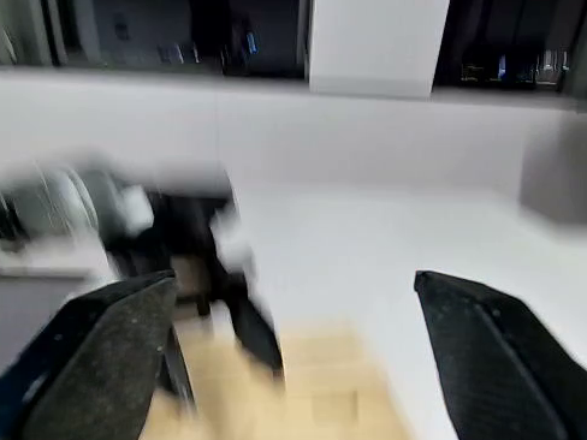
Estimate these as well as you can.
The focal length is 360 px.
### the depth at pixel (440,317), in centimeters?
8.4 cm

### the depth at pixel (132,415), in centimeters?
7.4 cm

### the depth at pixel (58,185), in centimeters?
27.2 cm

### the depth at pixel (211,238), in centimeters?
23.4 cm

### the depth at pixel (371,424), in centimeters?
24.0 cm

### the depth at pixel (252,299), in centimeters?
23.9 cm

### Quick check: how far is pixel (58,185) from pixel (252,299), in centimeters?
16.2 cm

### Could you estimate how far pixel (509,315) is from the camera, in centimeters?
6.3 cm

